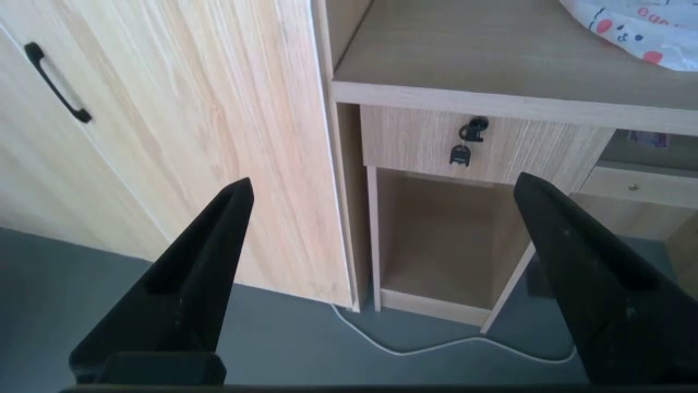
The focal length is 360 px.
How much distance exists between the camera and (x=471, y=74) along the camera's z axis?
1.317 ft

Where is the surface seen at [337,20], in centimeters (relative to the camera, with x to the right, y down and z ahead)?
(-1.4, -21.7, 40.7)

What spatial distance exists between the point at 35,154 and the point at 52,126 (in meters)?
0.155

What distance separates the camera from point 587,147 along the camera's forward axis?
1.358ft

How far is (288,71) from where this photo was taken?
41.6cm

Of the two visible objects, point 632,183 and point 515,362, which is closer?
point 632,183

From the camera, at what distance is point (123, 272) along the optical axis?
3.455ft

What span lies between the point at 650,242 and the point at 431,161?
37.12 inches

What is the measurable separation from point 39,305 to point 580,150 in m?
1.360

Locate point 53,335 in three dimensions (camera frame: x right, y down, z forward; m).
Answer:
(-0.810, 0.352, 0.955)

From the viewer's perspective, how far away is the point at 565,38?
0.436 m

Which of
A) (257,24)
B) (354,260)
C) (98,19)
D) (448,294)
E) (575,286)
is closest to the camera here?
(575,286)

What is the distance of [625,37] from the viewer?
0.396m

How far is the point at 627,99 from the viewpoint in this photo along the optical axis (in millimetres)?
357

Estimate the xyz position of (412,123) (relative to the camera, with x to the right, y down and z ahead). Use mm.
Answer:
(79, -103, 442)

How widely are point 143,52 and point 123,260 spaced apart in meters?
0.846

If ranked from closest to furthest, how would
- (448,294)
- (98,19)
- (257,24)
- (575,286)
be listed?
(575,286)
(257,24)
(98,19)
(448,294)

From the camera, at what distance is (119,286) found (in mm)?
1029

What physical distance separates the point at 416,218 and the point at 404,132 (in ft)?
1.773

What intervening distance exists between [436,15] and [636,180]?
13.30 inches

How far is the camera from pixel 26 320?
98.6 centimetres

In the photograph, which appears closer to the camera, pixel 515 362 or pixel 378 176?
pixel 378 176

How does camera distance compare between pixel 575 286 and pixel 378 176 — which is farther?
pixel 378 176
